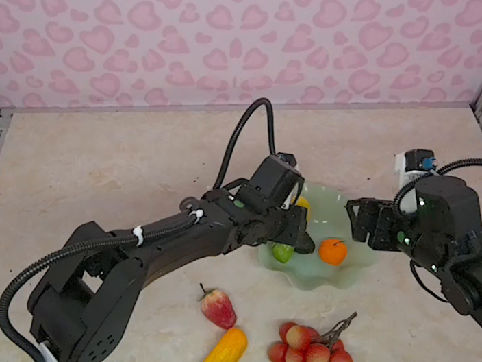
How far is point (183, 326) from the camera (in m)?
0.905
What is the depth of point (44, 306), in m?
0.532
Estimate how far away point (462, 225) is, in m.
0.584
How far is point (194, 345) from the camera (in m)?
0.882
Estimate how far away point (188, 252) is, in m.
0.613
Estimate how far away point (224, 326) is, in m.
0.876
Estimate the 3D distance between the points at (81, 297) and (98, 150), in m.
0.663
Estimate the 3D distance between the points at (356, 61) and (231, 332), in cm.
67.3
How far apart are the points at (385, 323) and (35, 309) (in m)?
0.625
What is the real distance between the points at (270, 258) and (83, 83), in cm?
61.0
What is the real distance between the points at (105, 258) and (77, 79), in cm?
74.0
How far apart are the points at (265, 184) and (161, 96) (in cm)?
58.6
